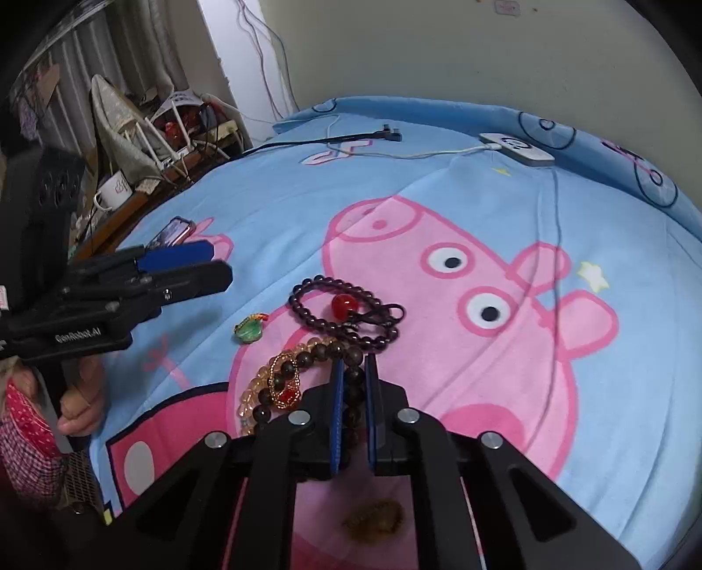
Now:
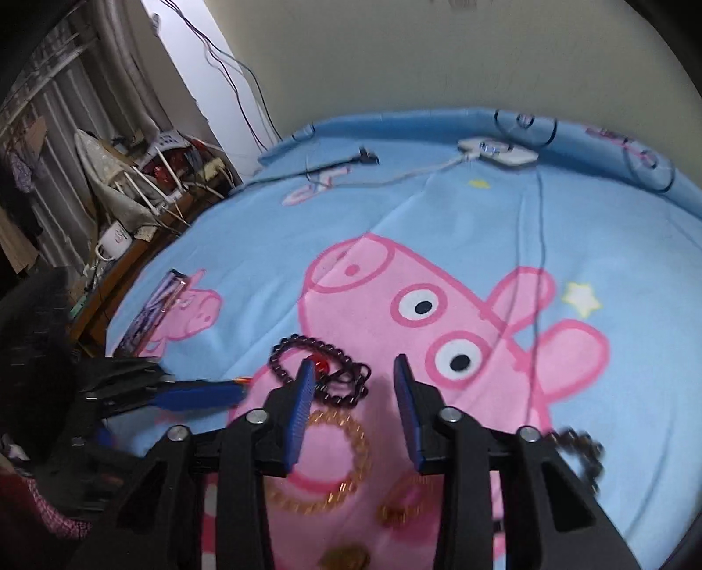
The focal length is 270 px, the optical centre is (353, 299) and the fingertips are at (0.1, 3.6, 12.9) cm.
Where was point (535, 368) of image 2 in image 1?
[557, 327]
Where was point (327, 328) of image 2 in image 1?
[354, 272]
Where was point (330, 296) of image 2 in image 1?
[356, 245]
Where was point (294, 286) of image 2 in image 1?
[316, 235]
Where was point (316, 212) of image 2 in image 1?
[338, 174]
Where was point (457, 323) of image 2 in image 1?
[485, 280]
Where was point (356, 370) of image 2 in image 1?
[387, 313]
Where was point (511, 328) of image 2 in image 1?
[535, 290]
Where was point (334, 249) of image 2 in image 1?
[361, 205]
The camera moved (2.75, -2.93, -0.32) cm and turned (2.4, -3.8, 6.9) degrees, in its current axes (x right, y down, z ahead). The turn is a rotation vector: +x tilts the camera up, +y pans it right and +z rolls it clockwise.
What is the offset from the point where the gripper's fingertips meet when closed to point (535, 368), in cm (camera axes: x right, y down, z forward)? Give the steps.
In image 1: (557, 327)
Lens distortion: too large to triangulate
Depth by eye ≈ 11.0 cm
Right of the camera ≈ 9.2 cm
Down from the camera ≈ 3.5 cm
Offset = (right, down, depth) - fingertips = (9.2, 3.5, 11.0) - (0.1, 3.6, 12.9) = (9.1, -0.1, -1.9) cm
If I closed now, would that point be between the fingertips? no
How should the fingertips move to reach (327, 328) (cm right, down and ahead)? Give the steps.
In image 1: (354, 272)
Lens distortion: small
Without the rotation = (354, 272) rotated by (-2.4, 3.8, -6.9) degrees = (369, 282)
Disparity in y = 282 - 328 = -46 px
Pixels from centre = 282 - 299 = -17 px
Depth = (focal length × move down - pixels from centre × move ahead) / disparity = (270 × (-2.93) - (-17) × (-0.32)) / (-46) = (-791.1 - 5.44) / (-46) = -796.54 / (-46) = 17.3 cm
Right of the camera = (x - centre x) × depth / focal length = (327 - 353) × 17.3 / 270 = -1.7 cm
Down from the camera = (y - centre y) × depth / focal length = (328 - 299) × 17.3 / 270 = 1.9 cm
Offset = (right, down, depth) - fingertips = (-1.7, 1.9, 17.3) - (0.1, 3.6, 12.9) = (-1.8, -1.7, 4.4) cm
If I closed now, would that point be between the fingertips? no
